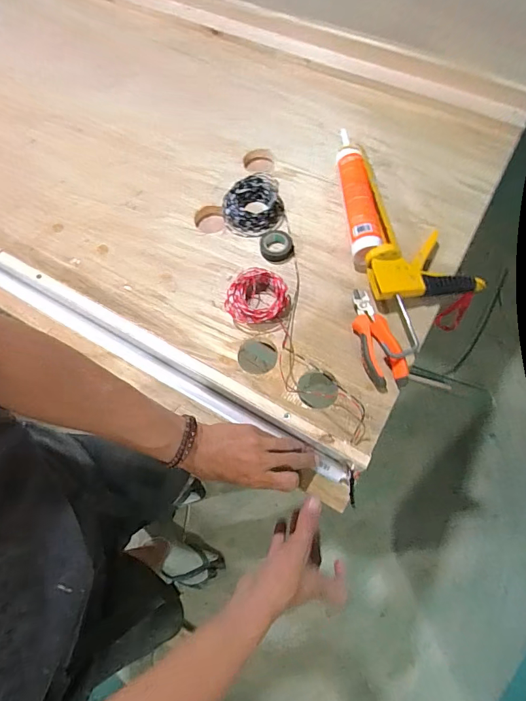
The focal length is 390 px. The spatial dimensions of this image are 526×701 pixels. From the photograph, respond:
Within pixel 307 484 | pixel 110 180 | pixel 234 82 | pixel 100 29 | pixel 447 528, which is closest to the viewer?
pixel 307 484

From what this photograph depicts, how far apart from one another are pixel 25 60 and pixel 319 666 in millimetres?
1870

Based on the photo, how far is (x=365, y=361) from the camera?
56.3 cm

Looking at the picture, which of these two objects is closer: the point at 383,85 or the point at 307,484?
the point at 307,484

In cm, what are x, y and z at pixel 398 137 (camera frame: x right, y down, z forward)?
(25.8, -40.7, 75.5)

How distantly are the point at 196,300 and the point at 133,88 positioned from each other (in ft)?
2.099

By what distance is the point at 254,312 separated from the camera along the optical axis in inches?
22.87

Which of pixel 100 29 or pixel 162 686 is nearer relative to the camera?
pixel 162 686

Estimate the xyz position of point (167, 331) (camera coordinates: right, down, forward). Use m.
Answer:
(-0.146, -0.029, 0.603)

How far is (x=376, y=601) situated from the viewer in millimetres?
1220

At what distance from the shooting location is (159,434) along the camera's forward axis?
0.414 m

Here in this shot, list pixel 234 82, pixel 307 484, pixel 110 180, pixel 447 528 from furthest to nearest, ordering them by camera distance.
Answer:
pixel 447 528 → pixel 234 82 → pixel 110 180 → pixel 307 484

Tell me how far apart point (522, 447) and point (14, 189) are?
1.672 metres

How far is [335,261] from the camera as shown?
0.641m

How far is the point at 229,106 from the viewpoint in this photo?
85.4cm

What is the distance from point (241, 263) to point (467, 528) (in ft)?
3.941

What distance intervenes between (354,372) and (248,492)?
937 millimetres

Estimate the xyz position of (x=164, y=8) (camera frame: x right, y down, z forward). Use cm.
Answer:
(-24.9, -86.6, 99.9)

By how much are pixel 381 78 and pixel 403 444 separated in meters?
1.010

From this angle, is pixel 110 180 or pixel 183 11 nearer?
pixel 110 180

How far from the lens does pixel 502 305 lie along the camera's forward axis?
1476mm

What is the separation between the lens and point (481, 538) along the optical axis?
1.275 m

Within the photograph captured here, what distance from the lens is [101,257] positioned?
0.675 metres
